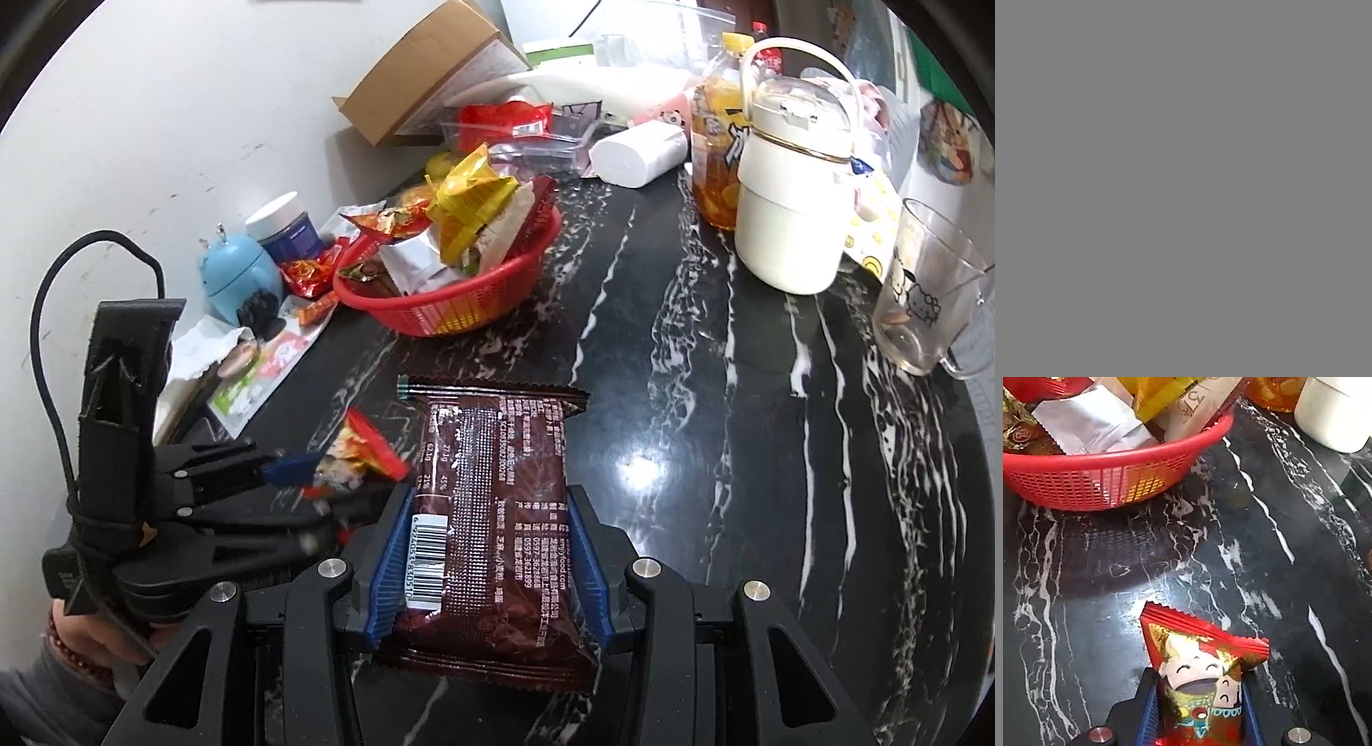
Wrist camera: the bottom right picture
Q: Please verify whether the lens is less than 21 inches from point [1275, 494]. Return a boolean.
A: true
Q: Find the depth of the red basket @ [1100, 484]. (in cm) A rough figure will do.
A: 15 centimetres
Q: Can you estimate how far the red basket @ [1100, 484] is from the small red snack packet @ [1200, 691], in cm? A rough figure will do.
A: 11 centimetres
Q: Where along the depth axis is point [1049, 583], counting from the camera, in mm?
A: 147 millimetres
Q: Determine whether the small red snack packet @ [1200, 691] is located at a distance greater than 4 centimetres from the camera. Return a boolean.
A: true
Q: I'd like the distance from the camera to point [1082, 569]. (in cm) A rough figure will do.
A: 16 centimetres
